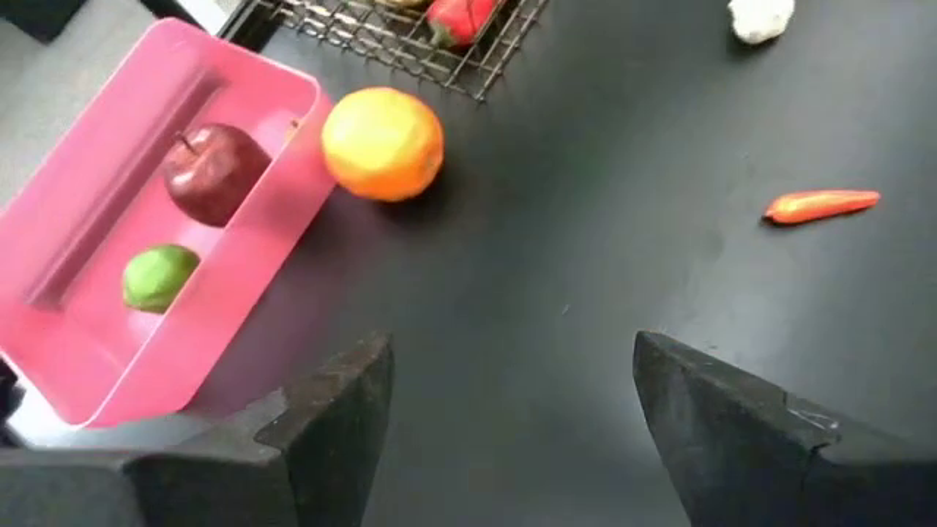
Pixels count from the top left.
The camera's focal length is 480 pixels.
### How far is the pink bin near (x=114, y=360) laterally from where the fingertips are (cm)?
28.2 cm to the left

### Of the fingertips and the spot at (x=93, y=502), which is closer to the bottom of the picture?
the spot at (x=93, y=502)

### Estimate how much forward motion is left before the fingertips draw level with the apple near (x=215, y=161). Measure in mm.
201 mm

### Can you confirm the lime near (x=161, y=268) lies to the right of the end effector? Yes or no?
no

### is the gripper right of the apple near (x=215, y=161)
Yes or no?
yes

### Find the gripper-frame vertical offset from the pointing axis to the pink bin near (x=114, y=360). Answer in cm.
13.2 cm down

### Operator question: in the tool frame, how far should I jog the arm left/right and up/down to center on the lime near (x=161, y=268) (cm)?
22.2 cm to the left; 5.4 cm down

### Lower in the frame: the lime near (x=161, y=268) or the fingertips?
the fingertips

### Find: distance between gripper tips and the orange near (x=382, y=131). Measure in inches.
8.1 in

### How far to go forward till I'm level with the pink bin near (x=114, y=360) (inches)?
8.4 in

